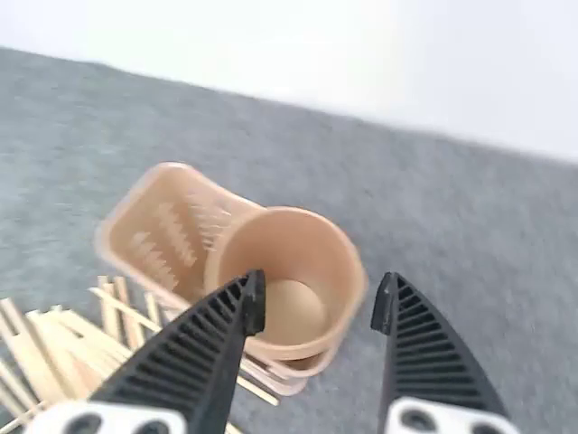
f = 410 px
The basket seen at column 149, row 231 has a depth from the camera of 273 mm.
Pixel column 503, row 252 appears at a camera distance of 424 mm.
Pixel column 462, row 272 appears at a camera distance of 410 mm.
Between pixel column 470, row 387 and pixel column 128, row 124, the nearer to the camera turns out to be pixel column 470, row 387.
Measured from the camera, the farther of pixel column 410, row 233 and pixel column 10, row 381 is pixel column 410, row 233.
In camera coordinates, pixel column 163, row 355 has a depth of 90 mm.
